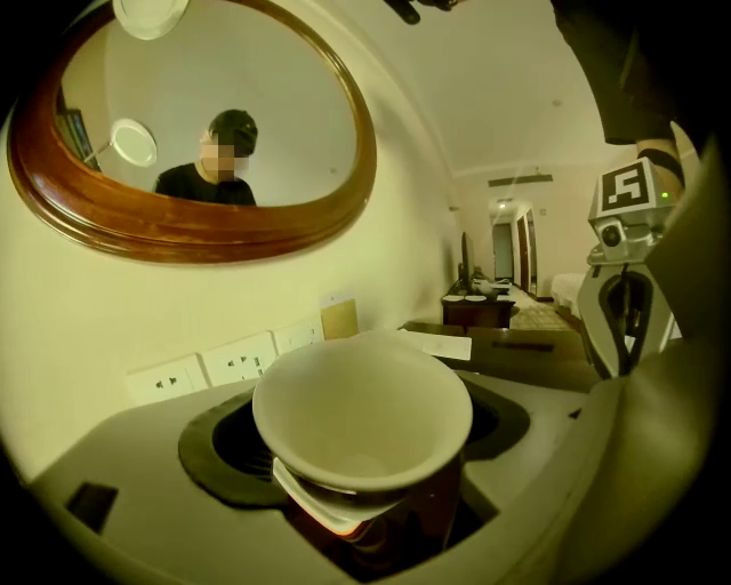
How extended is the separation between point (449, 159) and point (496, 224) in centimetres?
184.9

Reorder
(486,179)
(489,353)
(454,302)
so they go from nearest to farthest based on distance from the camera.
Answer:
(489,353) < (454,302) < (486,179)

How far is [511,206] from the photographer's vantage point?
264.9 centimetres

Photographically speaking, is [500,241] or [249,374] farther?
[500,241]

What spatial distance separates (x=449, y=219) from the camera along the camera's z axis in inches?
70.25

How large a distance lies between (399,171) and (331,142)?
1.392ft

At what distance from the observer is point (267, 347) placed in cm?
21.6

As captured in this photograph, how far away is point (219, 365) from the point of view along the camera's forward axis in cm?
16.3

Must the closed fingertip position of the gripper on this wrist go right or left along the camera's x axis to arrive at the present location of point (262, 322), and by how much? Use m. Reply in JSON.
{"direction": "left", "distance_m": 0.145}

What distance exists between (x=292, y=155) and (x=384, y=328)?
1.502ft

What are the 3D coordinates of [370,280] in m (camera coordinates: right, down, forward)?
(0.023, -0.022, 0.434)

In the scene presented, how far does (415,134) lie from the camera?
95.9 centimetres

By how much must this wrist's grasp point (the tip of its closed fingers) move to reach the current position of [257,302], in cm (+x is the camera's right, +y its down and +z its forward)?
(-14.9, -3.6, 10.2)

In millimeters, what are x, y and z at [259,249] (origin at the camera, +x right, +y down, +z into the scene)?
(-126, -49, 194)

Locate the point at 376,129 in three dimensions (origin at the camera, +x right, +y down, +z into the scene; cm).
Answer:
(5.5, -59.8, 50.7)

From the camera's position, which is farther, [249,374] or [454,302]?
[454,302]

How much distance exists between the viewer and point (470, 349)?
369mm

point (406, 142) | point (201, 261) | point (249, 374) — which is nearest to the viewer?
point (201, 261)

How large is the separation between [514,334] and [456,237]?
2.158m

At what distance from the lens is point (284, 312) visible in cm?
24.5

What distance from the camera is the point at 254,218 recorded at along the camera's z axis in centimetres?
18.7

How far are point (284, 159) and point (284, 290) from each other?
21.6 cm

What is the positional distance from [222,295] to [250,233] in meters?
0.083

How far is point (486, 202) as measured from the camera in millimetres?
2783

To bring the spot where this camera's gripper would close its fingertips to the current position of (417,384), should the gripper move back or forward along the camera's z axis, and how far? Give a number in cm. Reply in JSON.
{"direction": "back", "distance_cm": 2.3}

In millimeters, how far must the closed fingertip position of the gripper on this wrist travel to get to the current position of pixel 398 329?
458

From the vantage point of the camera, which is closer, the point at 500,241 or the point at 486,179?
the point at 486,179
